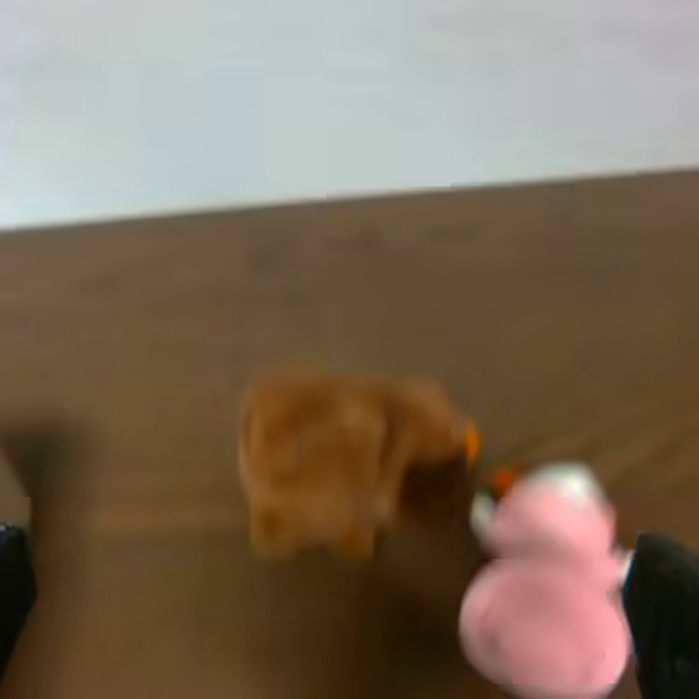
> If this photo were printed and then turned round through a full circle, which side would the pink toy at (544, 624) be on, right or left?
Right
> Reading the picture downward from its upper edge, which comes last, the brown plush toy at (340, 433) or the pink toy at (544, 624)?
The pink toy
> Which is safer from a crop that removes the bottom part of the photo, the pink toy at (544, 624) or the brown plush toy at (340, 433)?
The brown plush toy
> Would pushing the brown plush toy at (340, 433) to the left, as seen from the camera, move it toward the pink toy at (544, 624)?
No
